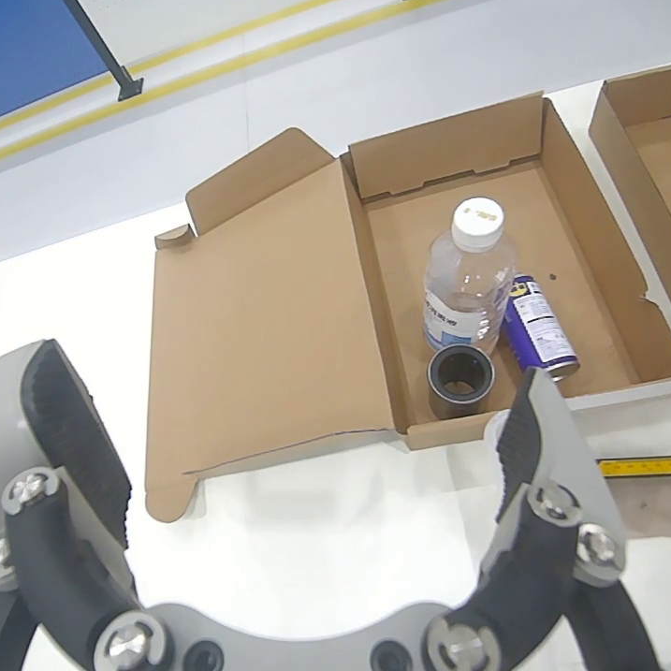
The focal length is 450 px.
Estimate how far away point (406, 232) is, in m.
0.499
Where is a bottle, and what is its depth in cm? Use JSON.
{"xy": [469, 283], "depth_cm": 30.3}
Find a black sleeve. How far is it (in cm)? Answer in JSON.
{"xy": [458, 385], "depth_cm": 37.2}
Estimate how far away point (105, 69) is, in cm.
226.8
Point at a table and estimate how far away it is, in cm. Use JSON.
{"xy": [64, 318], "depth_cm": 59.6}
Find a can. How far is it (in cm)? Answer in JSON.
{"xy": [540, 326], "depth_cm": 37.4}
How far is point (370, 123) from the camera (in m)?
1.736
